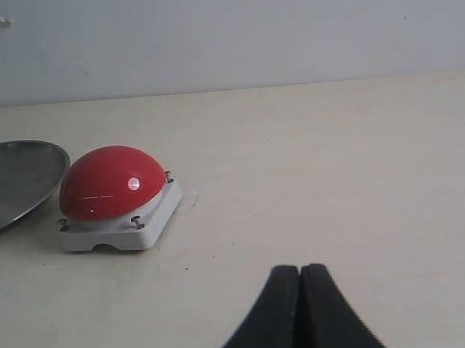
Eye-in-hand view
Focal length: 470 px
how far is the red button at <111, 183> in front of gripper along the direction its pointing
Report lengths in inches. The red button at <111, 183> is 10.3 inches ahead.
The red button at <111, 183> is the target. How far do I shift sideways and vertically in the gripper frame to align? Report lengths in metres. It's 0.150 metres to the left and 0.073 metres down.
